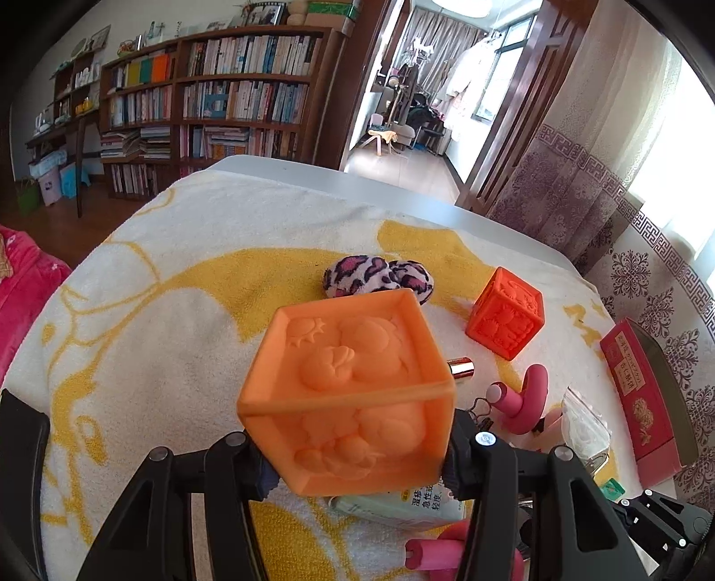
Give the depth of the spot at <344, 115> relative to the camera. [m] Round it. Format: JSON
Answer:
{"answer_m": 1.11}
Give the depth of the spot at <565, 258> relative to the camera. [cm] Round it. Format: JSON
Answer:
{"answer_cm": 52}
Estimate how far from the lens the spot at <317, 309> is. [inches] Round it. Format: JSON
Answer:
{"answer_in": 4}
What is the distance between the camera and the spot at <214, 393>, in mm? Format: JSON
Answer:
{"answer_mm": 137}
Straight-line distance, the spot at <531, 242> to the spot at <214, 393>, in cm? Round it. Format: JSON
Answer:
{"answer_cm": 61}
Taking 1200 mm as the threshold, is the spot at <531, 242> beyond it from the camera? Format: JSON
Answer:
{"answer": false}
